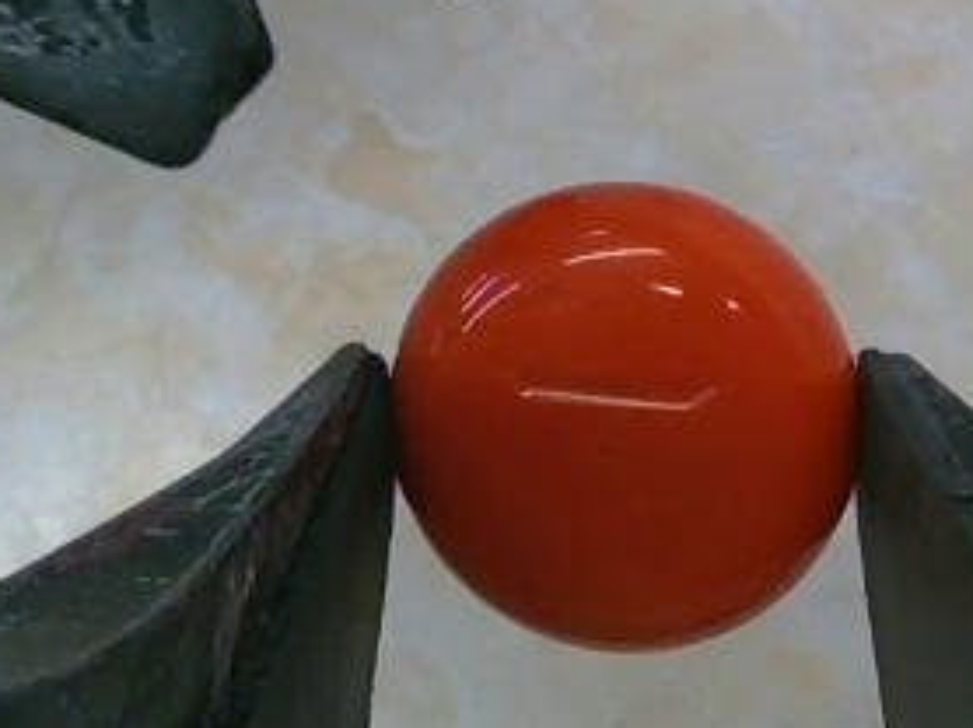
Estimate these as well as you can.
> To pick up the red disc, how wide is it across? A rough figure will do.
5 cm
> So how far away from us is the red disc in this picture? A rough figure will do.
13 cm
